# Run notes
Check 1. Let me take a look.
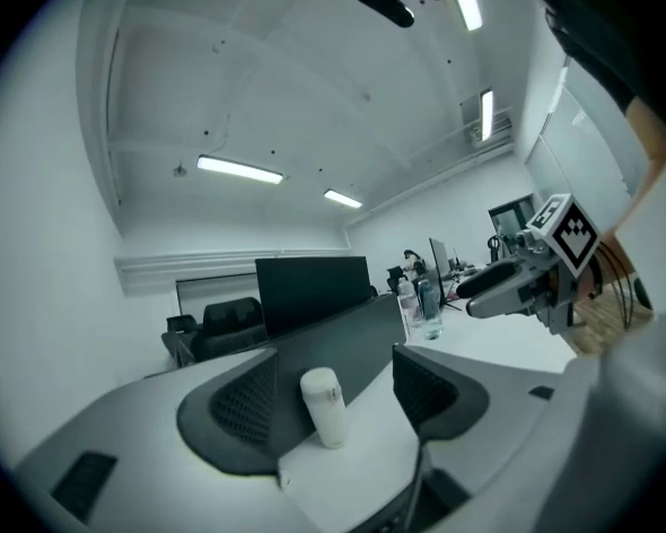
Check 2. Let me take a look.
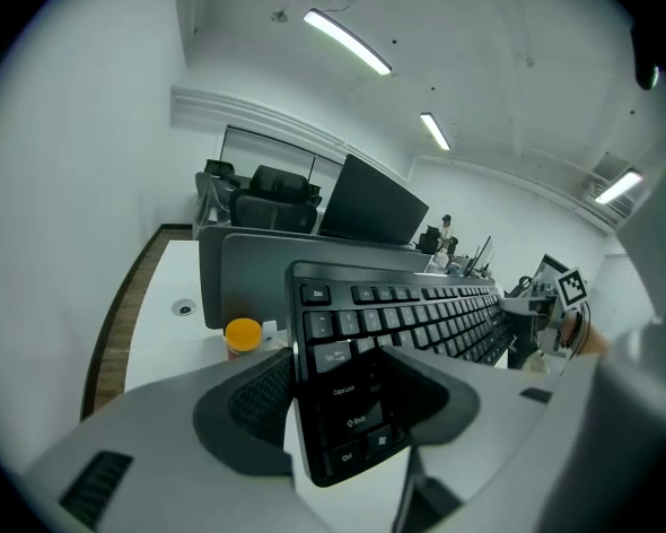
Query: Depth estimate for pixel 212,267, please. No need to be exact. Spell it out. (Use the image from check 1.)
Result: Two hundred fifty-nine centimetres.
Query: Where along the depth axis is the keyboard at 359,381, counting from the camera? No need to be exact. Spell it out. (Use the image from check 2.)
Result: Eight centimetres.
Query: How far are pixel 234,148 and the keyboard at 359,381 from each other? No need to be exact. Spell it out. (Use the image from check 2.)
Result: Three hundred forty-eight centimetres.
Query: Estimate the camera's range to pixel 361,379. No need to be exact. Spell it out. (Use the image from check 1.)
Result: Forty-five centimetres.
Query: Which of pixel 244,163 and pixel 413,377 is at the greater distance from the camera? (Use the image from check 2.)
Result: Pixel 244,163.
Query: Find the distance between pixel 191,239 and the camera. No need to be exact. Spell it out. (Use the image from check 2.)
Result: Two hundred sixteen centimetres.
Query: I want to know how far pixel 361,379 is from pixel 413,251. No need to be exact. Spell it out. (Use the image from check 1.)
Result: Three hundred ninety-two centimetres.
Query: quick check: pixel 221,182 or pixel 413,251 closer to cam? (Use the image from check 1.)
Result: Pixel 221,182.
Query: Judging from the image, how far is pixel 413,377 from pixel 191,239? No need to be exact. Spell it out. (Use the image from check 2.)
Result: Three hundred seven centimetres.
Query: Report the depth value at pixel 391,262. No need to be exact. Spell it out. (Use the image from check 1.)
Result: Four hundred eighteen centimetres.
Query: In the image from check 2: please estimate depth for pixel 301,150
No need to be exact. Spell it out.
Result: Two hundred ninety-three centimetres.
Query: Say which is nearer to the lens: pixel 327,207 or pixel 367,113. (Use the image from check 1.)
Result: Pixel 367,113.
